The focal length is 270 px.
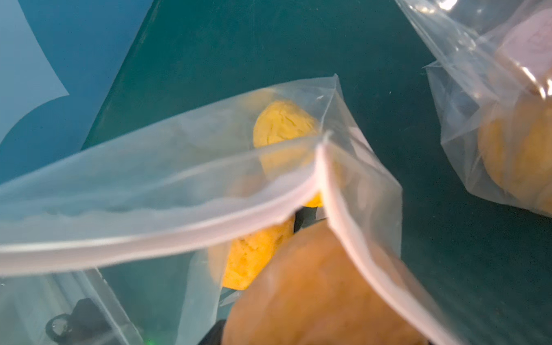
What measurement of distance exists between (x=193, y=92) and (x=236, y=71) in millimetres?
64

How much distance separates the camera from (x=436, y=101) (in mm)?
206

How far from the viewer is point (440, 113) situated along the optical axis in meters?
0.202

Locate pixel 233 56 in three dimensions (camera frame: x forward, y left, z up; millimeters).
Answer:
(326, 45, 122)

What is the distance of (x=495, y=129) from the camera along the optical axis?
0.151 metres

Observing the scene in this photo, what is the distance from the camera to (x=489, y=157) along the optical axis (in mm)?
156

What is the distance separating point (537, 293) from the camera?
15.5 cm

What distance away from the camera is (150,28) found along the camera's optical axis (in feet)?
1.380

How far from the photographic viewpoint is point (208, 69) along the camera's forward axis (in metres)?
0.343

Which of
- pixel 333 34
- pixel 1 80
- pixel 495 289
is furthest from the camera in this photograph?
pixel 1 80

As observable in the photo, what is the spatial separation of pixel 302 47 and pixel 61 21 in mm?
345

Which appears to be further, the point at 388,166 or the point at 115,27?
the point at 115,27

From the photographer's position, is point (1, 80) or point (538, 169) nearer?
point (538, 169)

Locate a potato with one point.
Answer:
(320, 334)

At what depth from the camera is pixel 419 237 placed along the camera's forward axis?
0.645 feet

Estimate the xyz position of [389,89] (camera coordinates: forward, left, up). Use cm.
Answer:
(22.8, -9.8, 6.7)

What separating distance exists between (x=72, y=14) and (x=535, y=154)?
0.535 meters

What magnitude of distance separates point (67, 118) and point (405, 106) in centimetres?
49.7
